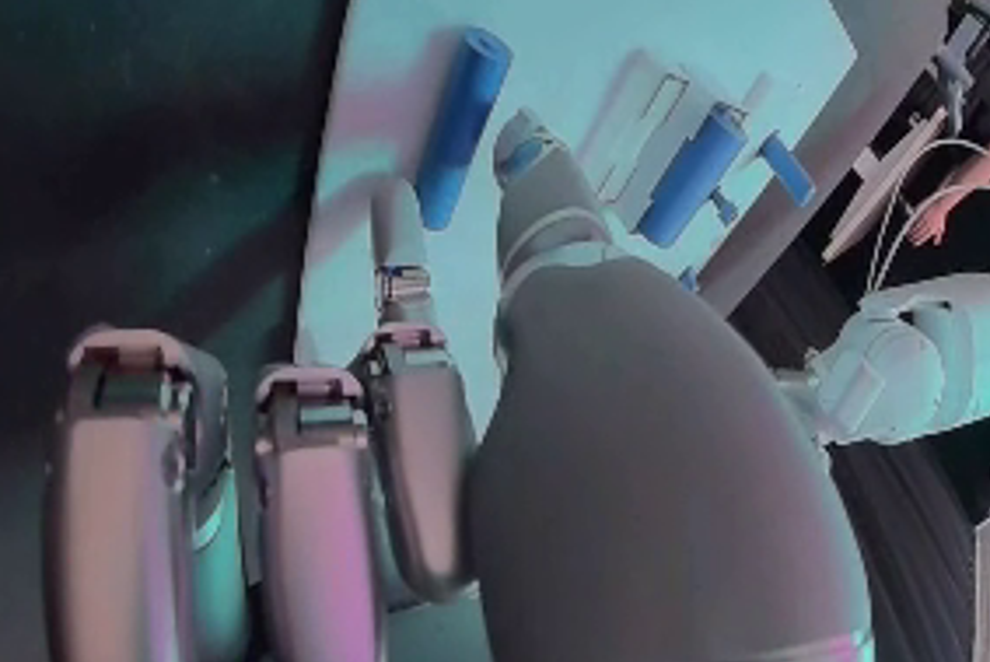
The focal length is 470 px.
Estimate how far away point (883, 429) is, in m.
0.334
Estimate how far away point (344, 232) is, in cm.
14.3
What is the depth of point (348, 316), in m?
0.173
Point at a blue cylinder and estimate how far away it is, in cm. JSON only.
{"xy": [697, 169], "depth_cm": 19.4}
